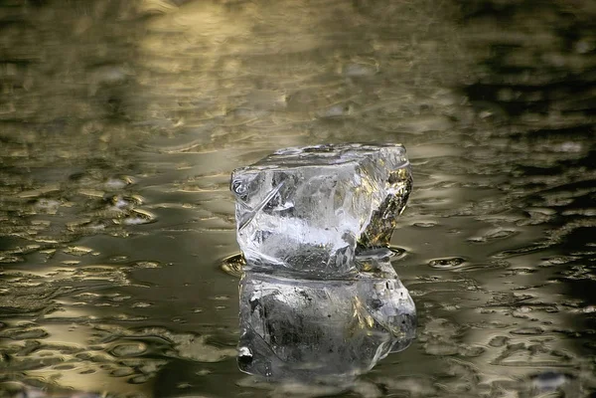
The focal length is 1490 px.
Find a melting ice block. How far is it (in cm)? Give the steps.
Location: (319, 206)
Endpoints: (237, 230), (410, 178)
Span in the image = sqrt((410 - 237)**2 + (230 - 178)**2) = 181 px
Physical span ~ 12.0 cm
Distance from the camera = focal length * physical span / span in the image = 1490 * 12.0 / 181 = 98.8 cm
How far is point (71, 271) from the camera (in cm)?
96.7
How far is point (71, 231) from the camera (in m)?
1.047
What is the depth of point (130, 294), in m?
0.924
